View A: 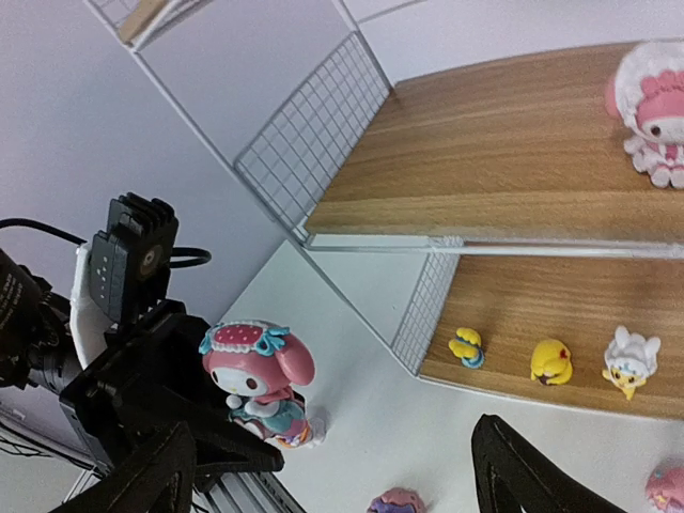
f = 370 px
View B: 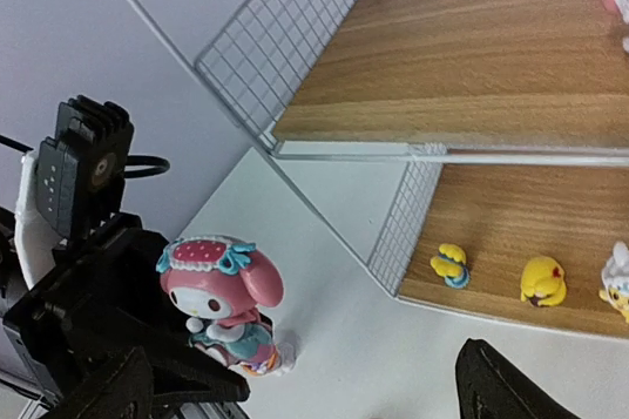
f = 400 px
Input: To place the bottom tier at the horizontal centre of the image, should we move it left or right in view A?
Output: left
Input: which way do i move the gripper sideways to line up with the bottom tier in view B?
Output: right
